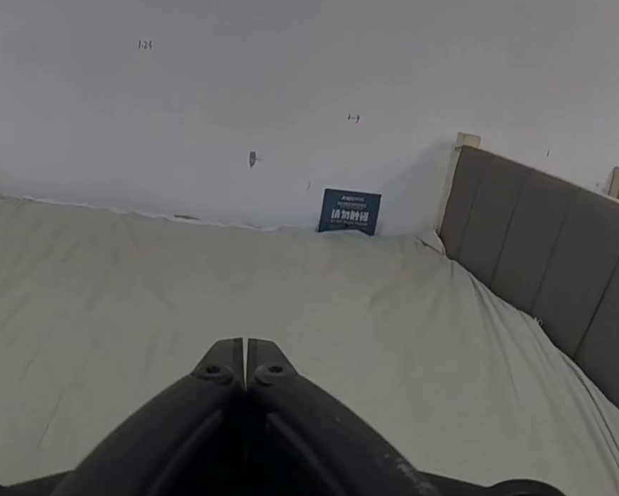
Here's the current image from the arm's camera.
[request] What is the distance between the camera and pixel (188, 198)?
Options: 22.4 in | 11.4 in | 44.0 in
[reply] 44.0 in
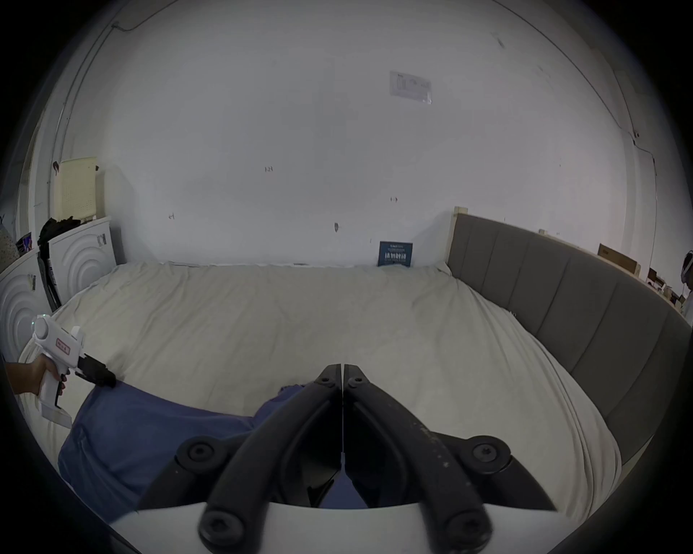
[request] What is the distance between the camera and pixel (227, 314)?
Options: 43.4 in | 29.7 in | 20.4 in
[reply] 20.4 in
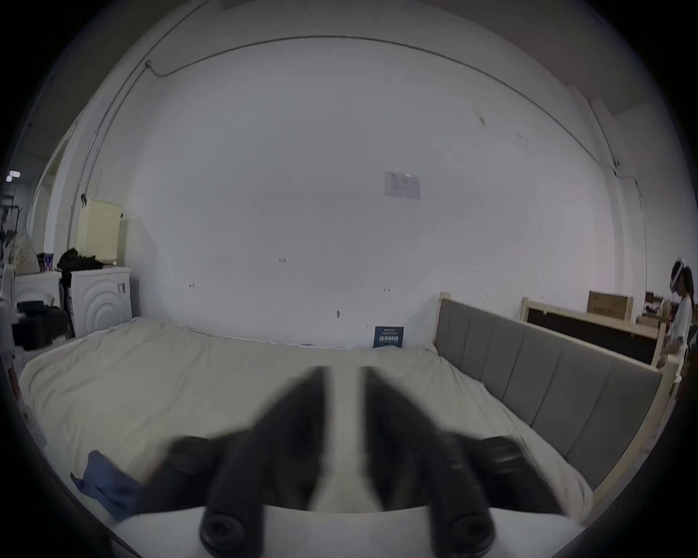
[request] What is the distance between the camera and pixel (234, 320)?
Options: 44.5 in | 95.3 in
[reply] 44.5 in
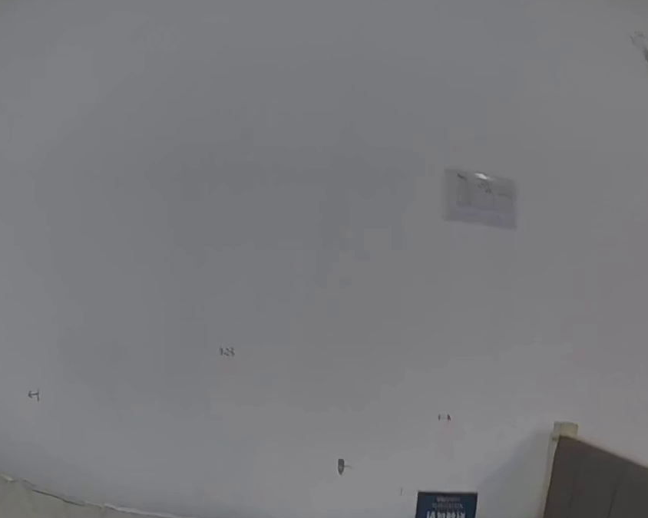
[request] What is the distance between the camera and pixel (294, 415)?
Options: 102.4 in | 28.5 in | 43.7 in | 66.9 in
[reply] 43.7 in
